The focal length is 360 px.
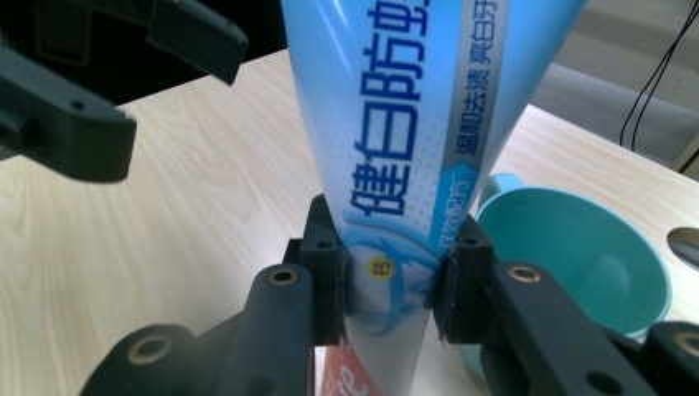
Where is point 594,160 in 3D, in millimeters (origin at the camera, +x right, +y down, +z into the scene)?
(249, -37, 361)

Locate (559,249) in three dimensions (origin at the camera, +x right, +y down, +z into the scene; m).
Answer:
(0.128, 0.032, 0.216)

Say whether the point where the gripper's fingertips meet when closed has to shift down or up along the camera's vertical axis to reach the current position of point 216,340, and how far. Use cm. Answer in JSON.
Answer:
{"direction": "down", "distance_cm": 1.9}

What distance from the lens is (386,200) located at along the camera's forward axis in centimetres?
7.3

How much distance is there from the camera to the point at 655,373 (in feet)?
0.189

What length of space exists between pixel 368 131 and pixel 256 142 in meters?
0.361

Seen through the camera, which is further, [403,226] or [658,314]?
[658,314]

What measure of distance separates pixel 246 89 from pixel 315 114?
1.511 feet

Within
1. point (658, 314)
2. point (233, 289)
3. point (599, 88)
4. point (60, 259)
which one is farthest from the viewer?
point (599, 88)

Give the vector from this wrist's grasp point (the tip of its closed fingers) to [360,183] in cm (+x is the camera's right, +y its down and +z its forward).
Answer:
(-0.7, -0.9, -4.1)

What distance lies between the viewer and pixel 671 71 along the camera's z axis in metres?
1.078

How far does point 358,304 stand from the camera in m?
0.087

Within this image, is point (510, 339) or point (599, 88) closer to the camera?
point (510, 339)

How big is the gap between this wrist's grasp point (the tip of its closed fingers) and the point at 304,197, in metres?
0.236

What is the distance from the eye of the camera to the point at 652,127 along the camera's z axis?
1.209m

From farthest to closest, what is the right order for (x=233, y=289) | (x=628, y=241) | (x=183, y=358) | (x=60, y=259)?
(x=60, y=259) > (x=233, y=289) > (x=628, y=241) > (x=183, y=358)

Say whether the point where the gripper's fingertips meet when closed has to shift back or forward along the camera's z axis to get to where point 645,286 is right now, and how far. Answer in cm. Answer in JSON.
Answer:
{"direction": "forward", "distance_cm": 5.7}

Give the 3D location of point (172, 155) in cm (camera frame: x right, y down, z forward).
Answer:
(-19.6, -4.6, 39.7)

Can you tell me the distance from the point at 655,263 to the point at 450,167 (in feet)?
0.529

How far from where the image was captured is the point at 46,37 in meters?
0.150

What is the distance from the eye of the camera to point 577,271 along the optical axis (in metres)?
0.212

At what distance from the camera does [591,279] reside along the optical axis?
0.669ft

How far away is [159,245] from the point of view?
12.15 inches

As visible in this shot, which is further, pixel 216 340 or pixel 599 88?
pixel 599 88

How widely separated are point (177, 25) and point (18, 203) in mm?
336

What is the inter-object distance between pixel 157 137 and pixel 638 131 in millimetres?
1491

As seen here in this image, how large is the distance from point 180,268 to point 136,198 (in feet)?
0.357
